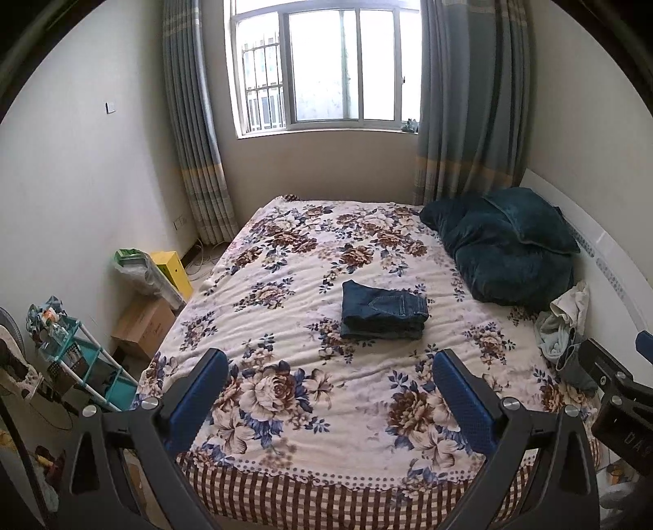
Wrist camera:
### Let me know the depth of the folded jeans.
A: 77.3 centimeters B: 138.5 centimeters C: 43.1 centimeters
A

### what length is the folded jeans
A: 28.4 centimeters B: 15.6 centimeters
A

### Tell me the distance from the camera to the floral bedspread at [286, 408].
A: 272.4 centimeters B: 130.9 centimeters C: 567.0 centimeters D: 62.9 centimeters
D

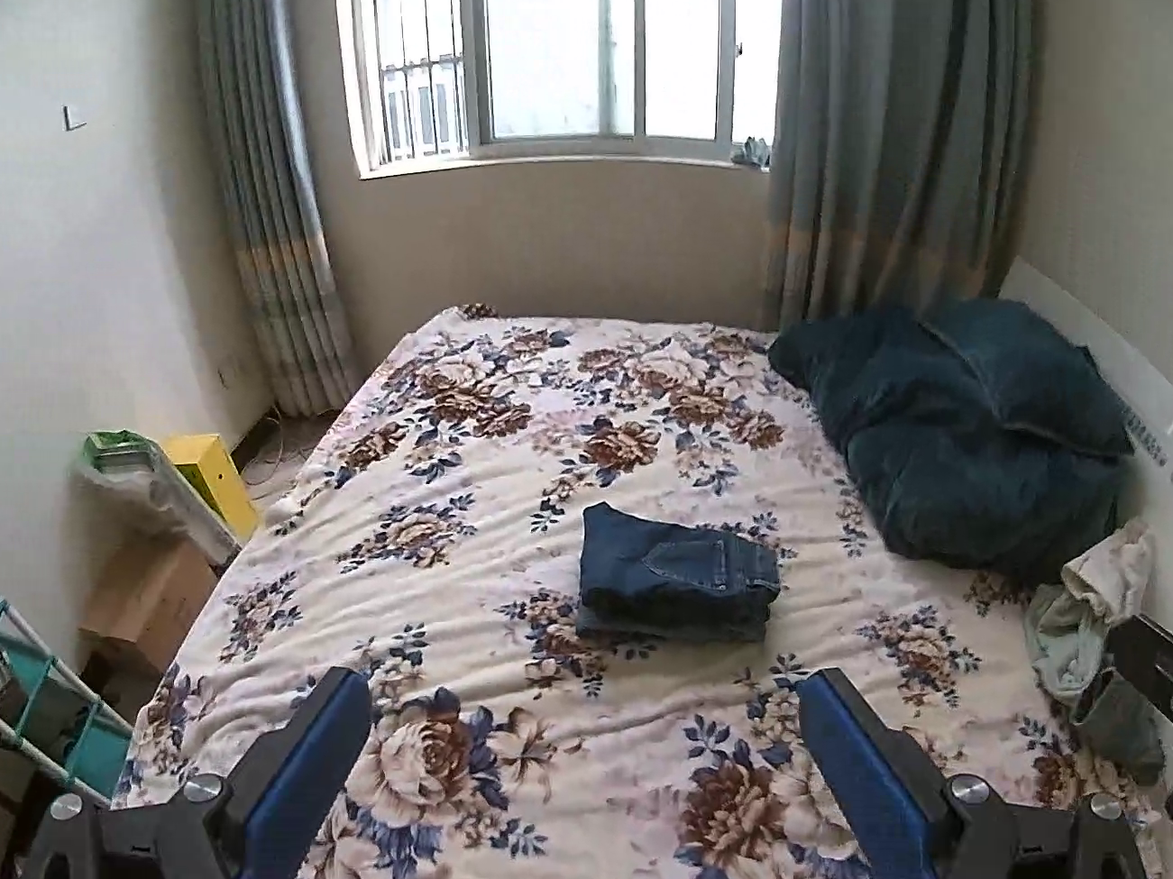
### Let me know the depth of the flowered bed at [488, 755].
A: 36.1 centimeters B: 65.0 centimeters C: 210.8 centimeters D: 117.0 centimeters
B

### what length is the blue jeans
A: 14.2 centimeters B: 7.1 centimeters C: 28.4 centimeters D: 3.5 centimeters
C

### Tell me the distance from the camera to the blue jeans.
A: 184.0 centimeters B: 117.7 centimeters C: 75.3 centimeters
C

